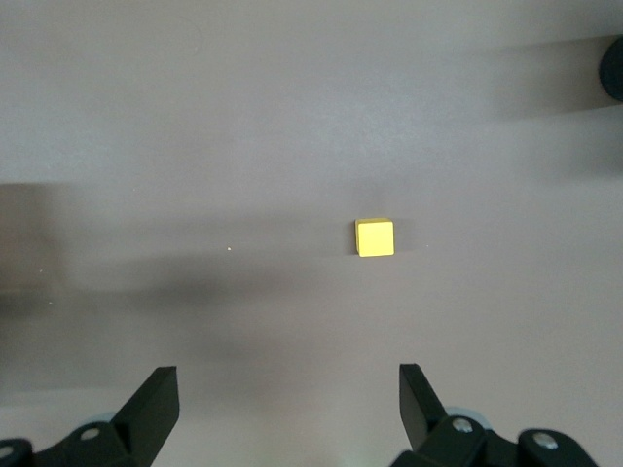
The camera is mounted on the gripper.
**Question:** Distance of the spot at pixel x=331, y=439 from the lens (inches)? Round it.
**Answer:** ~26 inches

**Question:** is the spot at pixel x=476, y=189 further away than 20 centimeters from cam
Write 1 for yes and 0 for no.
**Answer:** 1

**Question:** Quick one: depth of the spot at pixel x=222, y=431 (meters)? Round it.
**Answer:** ~0.66 meters

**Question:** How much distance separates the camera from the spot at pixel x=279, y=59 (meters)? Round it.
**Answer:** ~0.54 meters

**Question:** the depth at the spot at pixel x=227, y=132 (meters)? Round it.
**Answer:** ~0.57 meters

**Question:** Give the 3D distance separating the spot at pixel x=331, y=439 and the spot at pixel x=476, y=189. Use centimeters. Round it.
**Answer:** ~49 centimeters

